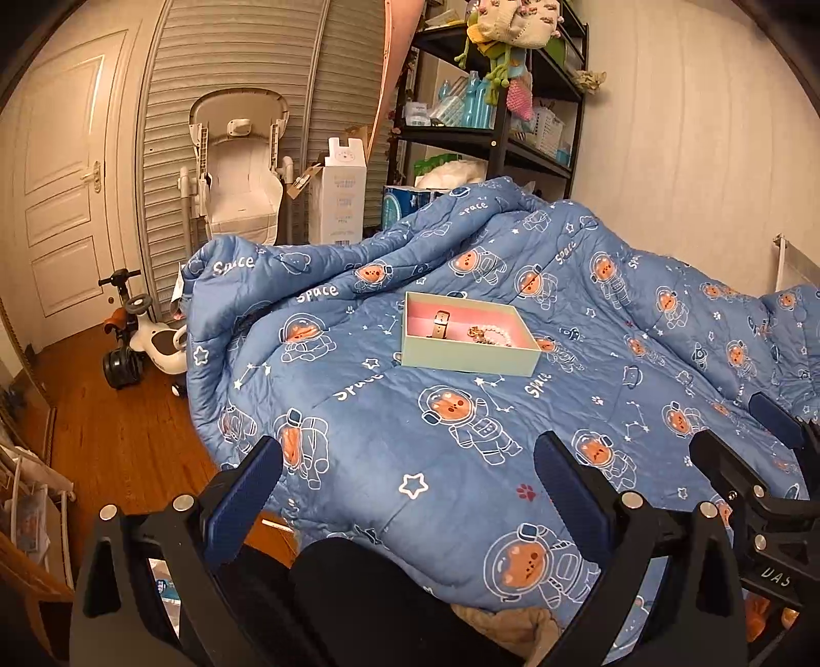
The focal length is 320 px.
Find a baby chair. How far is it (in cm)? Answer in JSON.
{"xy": [240, 170], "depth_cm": 114.9}
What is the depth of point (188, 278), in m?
0.435
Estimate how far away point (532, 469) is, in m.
0.299
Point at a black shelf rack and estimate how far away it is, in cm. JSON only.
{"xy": [491, 134], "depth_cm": 78.9}
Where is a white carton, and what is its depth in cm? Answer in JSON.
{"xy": [340, 195], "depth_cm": 73.0}
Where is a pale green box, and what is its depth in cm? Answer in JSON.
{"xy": [466, 360], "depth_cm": 43.1}
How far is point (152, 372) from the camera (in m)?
1.105
